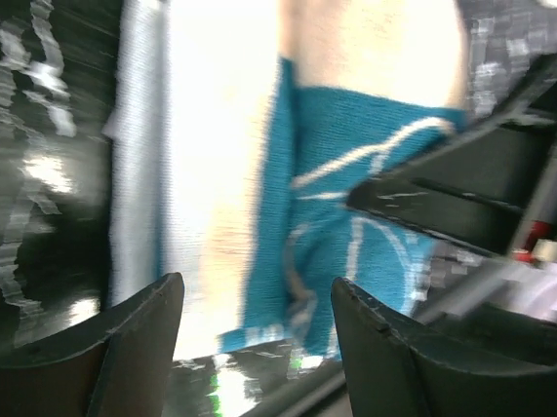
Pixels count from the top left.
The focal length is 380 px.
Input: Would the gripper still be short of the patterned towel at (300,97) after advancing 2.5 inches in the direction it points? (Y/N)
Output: Y
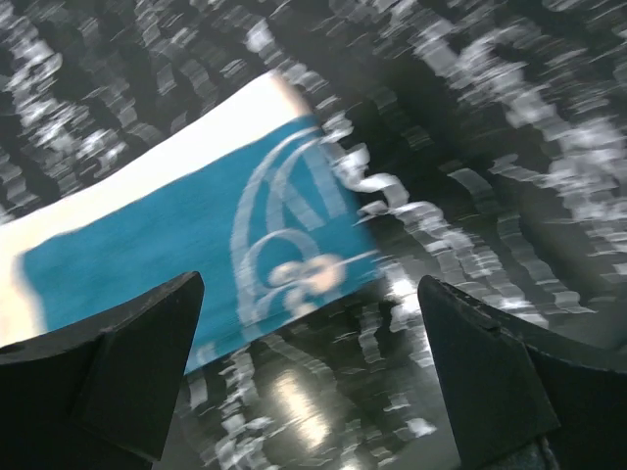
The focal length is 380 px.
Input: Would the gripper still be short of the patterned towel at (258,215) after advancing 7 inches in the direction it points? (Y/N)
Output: N
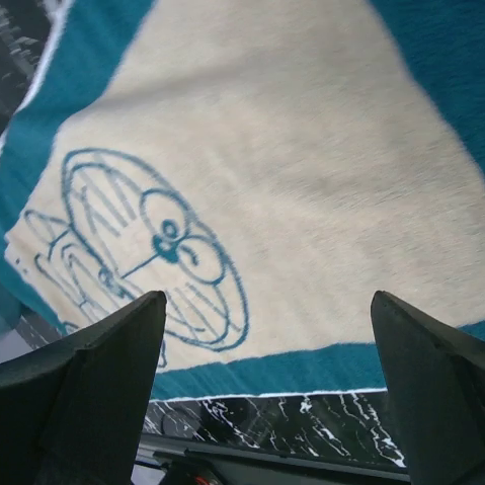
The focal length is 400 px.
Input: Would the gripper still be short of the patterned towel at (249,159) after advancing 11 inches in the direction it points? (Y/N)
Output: N
